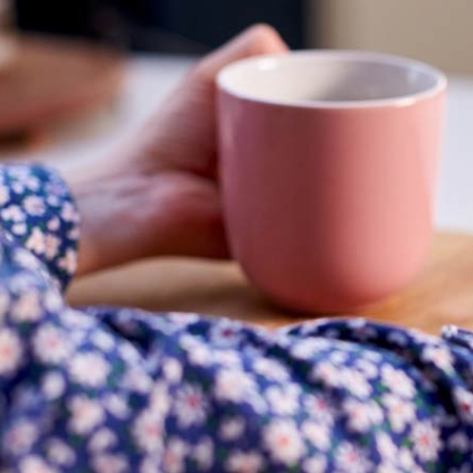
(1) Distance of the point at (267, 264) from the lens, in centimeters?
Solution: 83.8 cm
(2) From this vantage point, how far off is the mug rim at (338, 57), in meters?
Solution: 0.880 m
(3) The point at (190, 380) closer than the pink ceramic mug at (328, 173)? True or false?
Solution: true
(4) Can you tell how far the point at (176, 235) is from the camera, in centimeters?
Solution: 90.2 cm
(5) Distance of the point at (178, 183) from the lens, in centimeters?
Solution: 92.1 cm
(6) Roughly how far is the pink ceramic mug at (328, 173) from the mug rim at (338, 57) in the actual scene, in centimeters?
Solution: 8.4 cm
